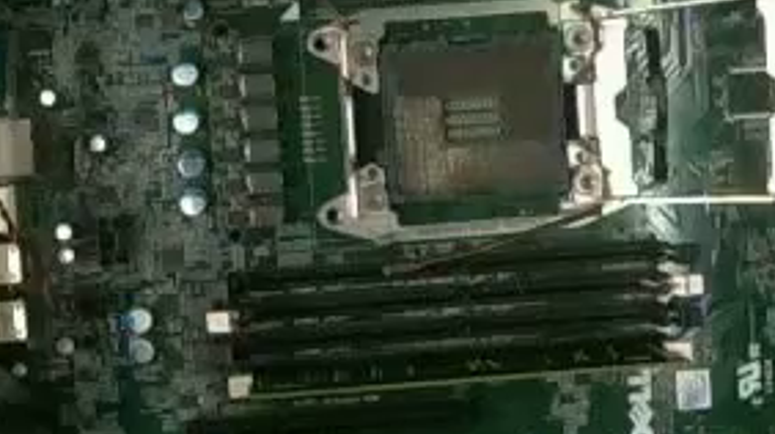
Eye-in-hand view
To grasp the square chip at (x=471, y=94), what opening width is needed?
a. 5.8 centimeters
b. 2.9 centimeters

a. 5.8 centimeters

